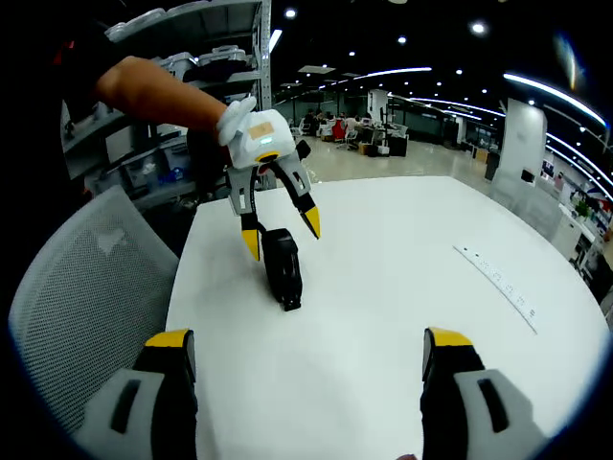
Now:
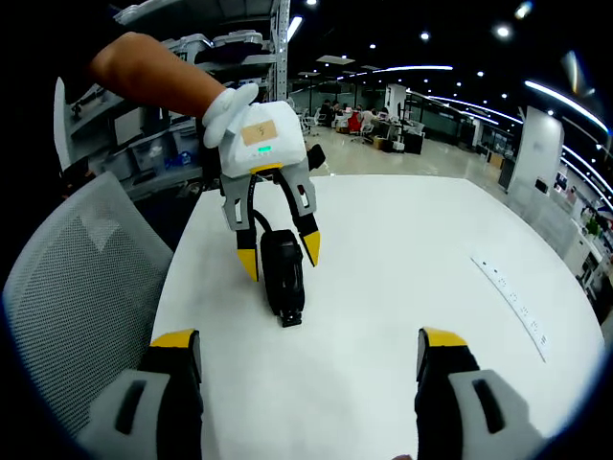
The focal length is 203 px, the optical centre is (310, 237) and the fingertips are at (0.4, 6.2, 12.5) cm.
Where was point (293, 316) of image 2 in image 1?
[293, 300]
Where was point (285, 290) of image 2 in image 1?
[285, 277]
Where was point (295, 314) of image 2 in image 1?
[295, 299]
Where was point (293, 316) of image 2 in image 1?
[293, 300]
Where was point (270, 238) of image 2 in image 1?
[266, 236]
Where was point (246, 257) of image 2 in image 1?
[250, 238]
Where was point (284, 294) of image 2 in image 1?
[285, 281]
